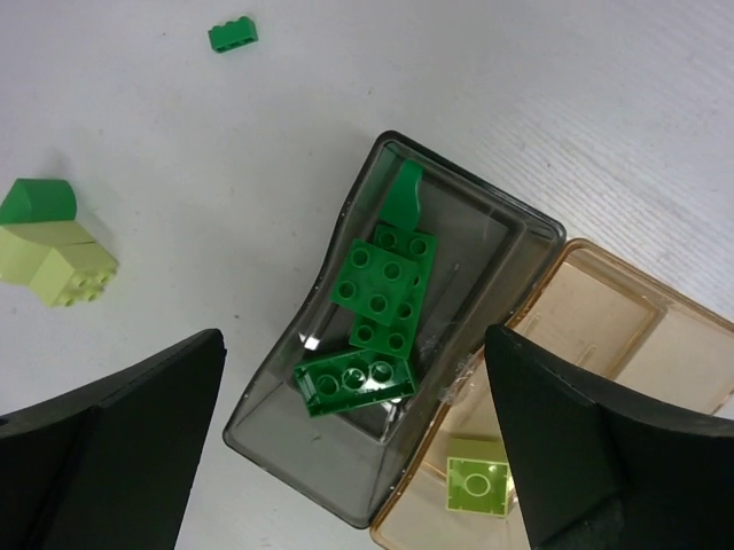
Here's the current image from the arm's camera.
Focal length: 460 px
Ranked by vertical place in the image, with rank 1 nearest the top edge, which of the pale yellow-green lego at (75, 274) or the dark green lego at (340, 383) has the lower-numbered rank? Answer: the pale yellow-green lego
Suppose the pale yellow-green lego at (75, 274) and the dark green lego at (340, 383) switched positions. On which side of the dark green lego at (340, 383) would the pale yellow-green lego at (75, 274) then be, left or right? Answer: right
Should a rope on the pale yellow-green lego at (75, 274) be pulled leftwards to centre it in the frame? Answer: no
